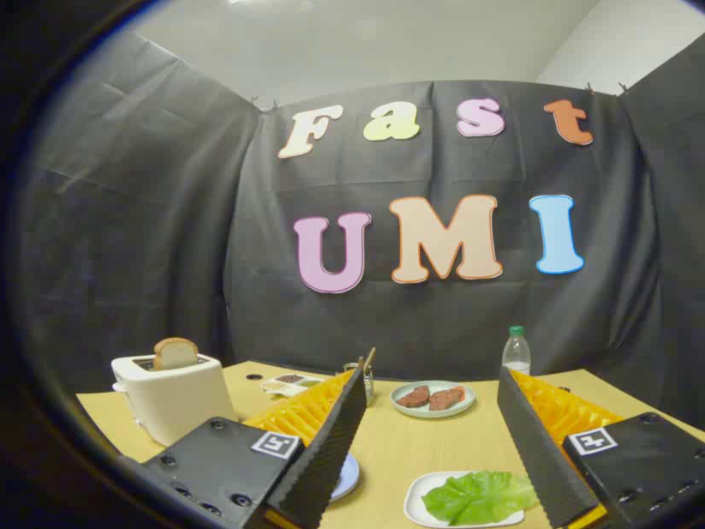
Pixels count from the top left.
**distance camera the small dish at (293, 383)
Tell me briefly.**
Looking through the camera, the small dish at (293, 383) is about 777 millimeters away.

